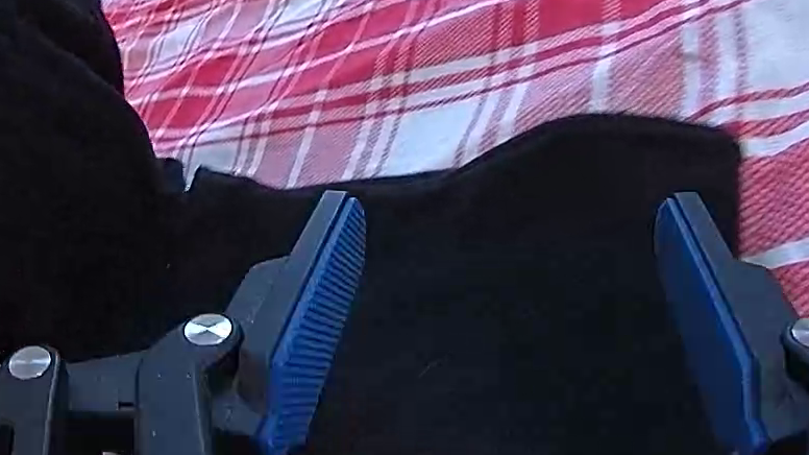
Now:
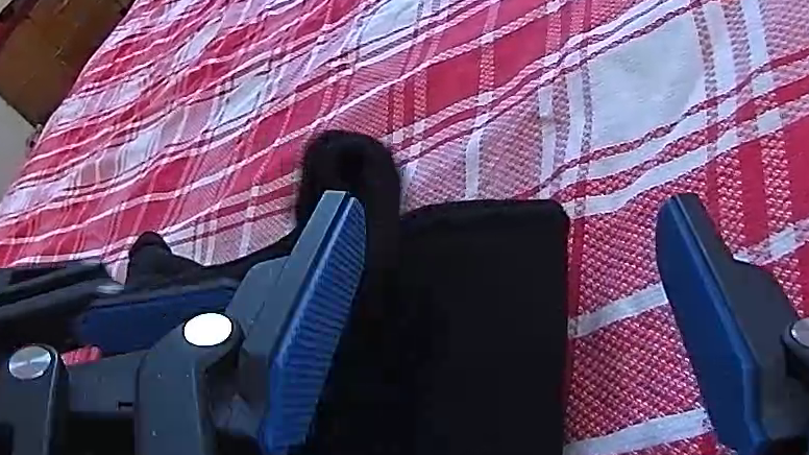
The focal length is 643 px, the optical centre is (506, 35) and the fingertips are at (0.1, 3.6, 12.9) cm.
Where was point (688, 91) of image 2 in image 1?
out of view
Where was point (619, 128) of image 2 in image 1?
[777, 74]
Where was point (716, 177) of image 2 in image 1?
out of view
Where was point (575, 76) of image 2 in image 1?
[725, 17]
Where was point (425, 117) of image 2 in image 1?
[538, 40]
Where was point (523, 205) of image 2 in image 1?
[689, 129]
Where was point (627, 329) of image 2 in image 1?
[796, 274]
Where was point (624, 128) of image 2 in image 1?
[782, 74]
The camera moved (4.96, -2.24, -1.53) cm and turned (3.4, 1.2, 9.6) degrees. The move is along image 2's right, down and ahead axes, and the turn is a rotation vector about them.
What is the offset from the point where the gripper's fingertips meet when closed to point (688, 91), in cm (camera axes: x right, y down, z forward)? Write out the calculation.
Same point in image 1: out of view, so can't triangulate
Depth ≈ 20.8 cm
Right of the camera ≈ 6.1 cm
Down from the camera ≈ 1.9 cm
From the fingertips = (right, down, depth) - fingertips = (6.1, 1.9, 20.8) - (0.1, 3.6, 12.9) = (6.0, -1.7, 7.9) cm
Would the fingertips close on that exact spot? no
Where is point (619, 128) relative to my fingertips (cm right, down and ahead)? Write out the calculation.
Same point in image 1: (777, 74)
Lens distortion: too large to triangulate
Depth ≈ 21.7 cm
Right of the camera = (x - centre x) · depth / focal length = (619 - 506) · 21.7 / 643 = 3.8 cm
Down from the camera = (y - centre y) · depth / focal length = (128 - 35) · 21.7 / 643 = 3.1 cm
From the fingertips = (right, down, depth) - fingertips = (3.8, 3.1, 21.7) - (0.1, 3.6, 12.9) = (3.7, -0.5, 8.8) cm
Would the fingertips close on that exact spot? no
